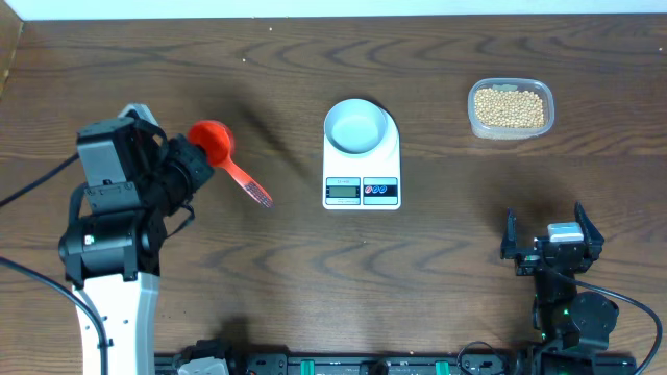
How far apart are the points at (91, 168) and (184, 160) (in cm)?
13.6
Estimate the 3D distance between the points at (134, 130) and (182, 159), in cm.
10.1
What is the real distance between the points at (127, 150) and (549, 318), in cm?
58.5
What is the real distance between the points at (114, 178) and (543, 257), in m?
0.57
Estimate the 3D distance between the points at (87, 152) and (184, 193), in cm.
15.1
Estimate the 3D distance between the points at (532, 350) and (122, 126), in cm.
60.1
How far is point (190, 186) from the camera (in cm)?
60.6
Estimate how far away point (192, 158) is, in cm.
58.8
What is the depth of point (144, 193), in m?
0.52
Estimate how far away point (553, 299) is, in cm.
66.8
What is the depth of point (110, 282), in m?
0.43
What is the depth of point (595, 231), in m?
0.69
